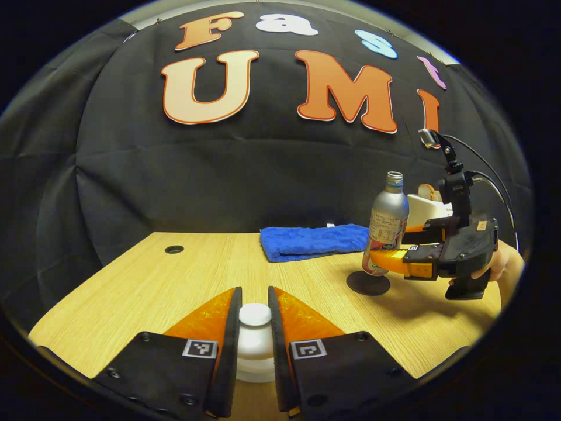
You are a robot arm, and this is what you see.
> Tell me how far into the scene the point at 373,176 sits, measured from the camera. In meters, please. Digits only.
0.57
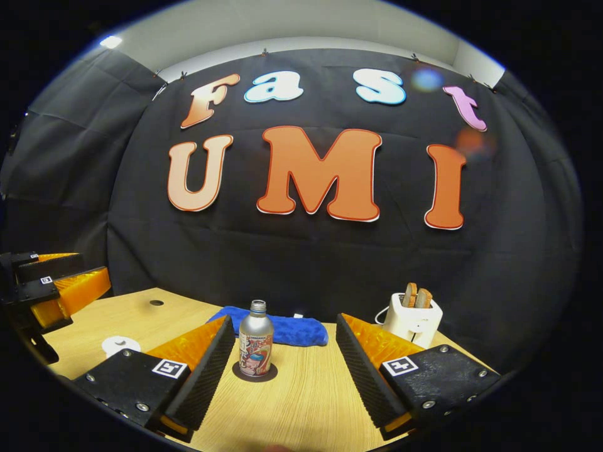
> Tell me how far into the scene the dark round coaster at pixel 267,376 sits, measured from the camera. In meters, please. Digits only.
0.25
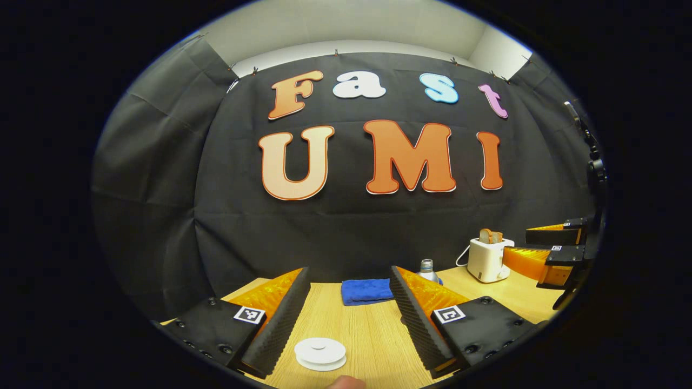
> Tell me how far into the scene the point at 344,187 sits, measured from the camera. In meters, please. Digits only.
0.63
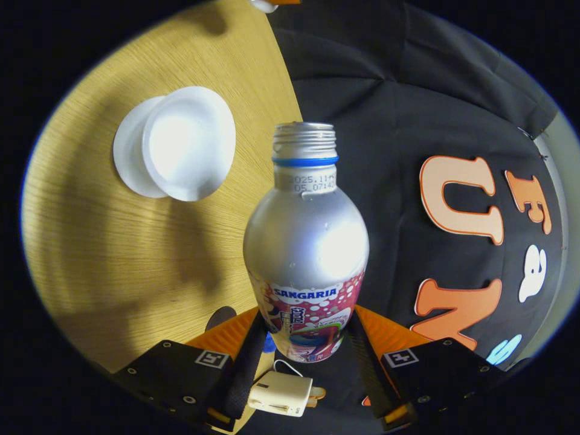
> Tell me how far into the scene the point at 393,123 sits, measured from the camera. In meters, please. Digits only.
0.44
